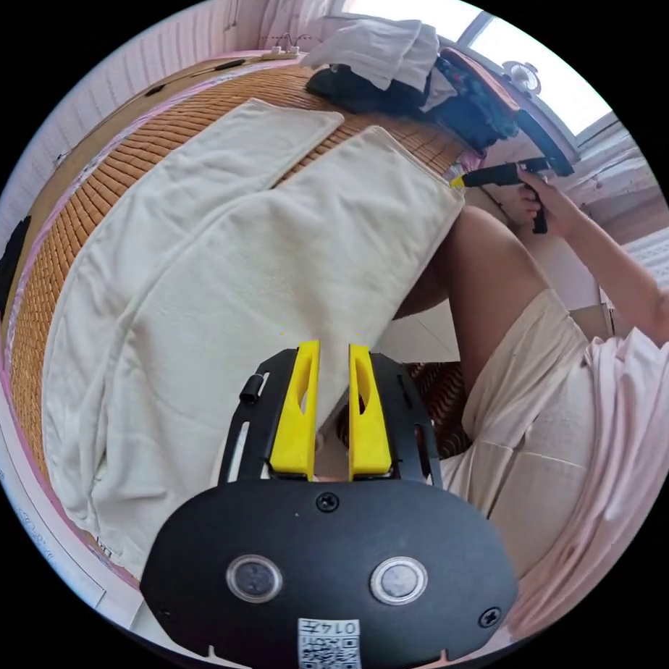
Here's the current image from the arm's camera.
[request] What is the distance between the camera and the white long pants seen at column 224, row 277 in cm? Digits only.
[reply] 19.2
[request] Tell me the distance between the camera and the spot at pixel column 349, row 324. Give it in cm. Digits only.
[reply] 21.2
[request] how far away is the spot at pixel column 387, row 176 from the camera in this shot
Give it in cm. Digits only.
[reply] 24.9
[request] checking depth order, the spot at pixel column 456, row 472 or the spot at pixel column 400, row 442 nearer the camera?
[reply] spot at pixel column 400, row 442
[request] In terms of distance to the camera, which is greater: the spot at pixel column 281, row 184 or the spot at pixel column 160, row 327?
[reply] spot at pixel column 281, row 184
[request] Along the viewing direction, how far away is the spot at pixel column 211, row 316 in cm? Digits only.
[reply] 18.4
